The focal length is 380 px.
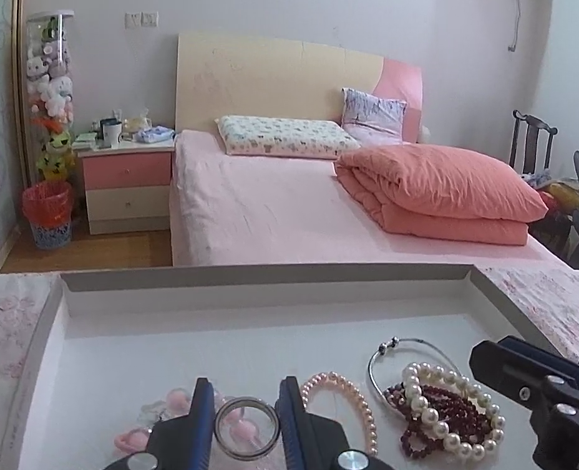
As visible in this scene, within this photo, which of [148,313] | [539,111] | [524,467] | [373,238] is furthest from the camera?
[539,111]

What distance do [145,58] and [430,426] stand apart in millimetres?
2126

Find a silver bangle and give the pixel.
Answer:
(405,354)

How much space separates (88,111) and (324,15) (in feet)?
4.710

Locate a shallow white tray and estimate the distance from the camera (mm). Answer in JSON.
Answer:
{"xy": [249, 320], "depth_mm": 246}

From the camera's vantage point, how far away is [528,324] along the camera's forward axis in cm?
24.7

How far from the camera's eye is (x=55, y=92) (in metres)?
1.549

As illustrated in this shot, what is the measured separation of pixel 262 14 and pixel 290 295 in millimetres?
2085

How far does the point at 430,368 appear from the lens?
0.714 ft

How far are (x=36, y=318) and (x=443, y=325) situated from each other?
0.303 metres

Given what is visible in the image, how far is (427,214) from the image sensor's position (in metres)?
1.150

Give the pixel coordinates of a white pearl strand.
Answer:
[448, 420]

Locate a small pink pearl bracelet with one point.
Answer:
(349,395)

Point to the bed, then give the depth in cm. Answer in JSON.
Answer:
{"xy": [280, 208], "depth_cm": 122.8}

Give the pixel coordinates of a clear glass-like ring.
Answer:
(247,427)

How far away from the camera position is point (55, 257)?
1.567 m

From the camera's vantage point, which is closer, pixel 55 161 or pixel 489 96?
pixel 55 161

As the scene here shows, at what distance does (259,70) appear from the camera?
1.970 metres

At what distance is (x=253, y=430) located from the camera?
11.3 cm

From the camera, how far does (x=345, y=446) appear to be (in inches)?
3.16

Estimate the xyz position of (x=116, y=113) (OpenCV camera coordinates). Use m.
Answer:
(-0.921, -0.701, 1.888)

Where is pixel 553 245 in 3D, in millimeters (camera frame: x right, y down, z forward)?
(1731, -7, 2073)

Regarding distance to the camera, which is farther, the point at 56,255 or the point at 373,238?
the point at 56,255
